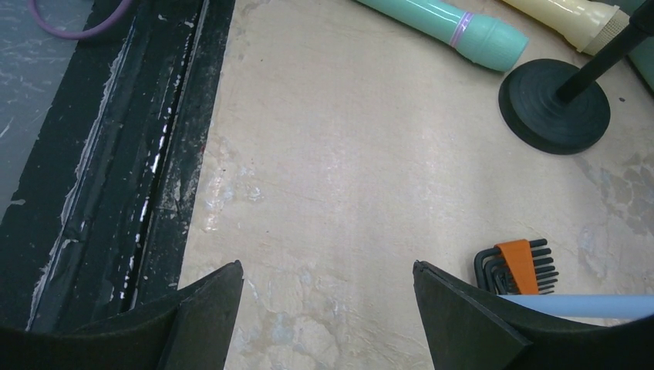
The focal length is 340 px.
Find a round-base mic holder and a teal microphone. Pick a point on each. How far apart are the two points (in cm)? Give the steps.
Round-base mic holder: pixel (557, 126), depth: about 32.4 cm
Teal microphone: pixel (482, 38), depth: about 34.4 cm
Gap in the image plane: about 11.5 cm
Depth gap = 34.4 - 32.4 = 2.0 cm
Straight-line distance = sqrt(gap in the image plane^2 + depth gap^2) = sqrt(11.5^2 + 2.0^2) = 11.7 cm
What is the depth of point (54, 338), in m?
0.047
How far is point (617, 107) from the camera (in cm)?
35.6
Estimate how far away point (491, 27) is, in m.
0.338
